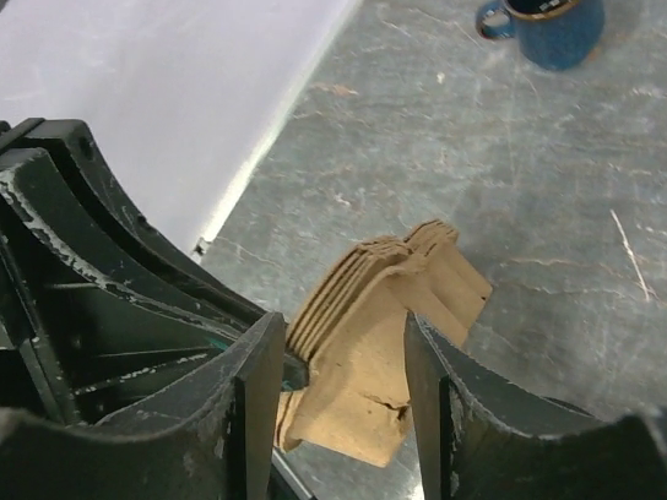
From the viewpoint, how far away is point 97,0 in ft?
1.45

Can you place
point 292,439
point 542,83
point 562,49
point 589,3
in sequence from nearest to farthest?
point 292,439 → point 589,3 → point 562,49 → point 542,83

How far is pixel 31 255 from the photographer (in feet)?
0.45

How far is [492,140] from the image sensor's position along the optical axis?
16.07 inches

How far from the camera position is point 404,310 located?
20.2cm

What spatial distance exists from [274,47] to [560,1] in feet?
1.06

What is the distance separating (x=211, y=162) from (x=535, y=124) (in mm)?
383

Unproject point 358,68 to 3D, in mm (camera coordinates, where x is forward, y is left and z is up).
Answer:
(513, -27, 194)

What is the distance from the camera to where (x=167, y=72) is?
0.52 metres

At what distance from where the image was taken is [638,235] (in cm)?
32.9

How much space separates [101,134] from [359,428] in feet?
1.46

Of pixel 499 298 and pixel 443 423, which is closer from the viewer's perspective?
pixel 443 423

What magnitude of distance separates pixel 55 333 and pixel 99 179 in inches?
2.04

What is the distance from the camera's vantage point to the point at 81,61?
462 mm

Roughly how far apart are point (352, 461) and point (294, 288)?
0.567 feet

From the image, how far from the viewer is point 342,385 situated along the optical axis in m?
0.20

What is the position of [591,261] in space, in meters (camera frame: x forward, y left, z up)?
(0.342, -0.189, -0.009)

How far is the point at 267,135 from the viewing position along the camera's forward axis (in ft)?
1.88

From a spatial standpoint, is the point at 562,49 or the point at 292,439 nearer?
the point at 292,439

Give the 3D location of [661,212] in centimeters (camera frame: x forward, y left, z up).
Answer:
(32.4, -22.9, 2.6)

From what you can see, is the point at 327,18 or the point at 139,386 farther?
the point at 327,18

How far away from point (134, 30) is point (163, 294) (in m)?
0.41

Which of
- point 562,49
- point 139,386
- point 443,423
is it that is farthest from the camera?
point 562,49
